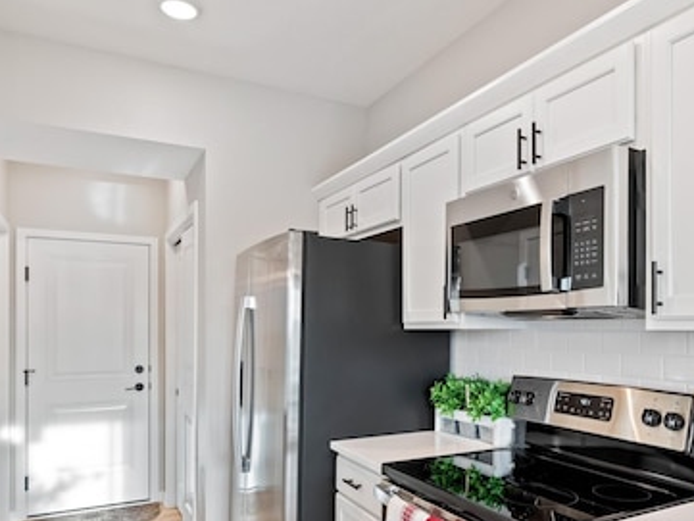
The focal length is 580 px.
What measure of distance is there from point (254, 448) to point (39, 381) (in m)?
2.58

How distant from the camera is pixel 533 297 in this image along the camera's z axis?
174 centimetres

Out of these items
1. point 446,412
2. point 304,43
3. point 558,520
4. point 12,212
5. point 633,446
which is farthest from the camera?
point 12,212

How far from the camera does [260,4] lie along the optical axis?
2.73 metres

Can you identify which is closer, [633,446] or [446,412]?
[633,446]

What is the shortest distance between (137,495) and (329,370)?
3.01 metres

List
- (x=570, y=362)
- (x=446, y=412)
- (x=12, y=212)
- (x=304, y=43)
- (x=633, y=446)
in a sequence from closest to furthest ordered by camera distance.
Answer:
(x=633, y=446) → (x=570, y=362) → (x=446, y=412) → (x=304, y=43) → (x=12, y=212)

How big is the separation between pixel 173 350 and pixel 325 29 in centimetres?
281

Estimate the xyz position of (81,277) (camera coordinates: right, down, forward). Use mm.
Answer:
(-2014, 155, 4676)

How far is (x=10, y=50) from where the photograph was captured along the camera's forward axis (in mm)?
3101

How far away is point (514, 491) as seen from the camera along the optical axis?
1643mm

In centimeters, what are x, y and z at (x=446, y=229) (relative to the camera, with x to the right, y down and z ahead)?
(40, -12, 227)

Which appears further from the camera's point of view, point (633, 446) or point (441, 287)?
point (441, 287)

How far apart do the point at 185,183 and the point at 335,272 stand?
6.48ft

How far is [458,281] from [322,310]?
613 mm

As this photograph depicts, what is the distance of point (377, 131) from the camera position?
3.72 m

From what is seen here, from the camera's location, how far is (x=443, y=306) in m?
2.28

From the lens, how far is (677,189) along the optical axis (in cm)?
140

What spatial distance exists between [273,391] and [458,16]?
1.89 m

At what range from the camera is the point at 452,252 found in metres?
2.20

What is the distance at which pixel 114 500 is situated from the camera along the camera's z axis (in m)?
4.54

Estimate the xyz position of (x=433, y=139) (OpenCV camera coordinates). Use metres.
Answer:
(0.37, -0.50, 2.46)

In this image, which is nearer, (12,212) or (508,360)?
(508,360)
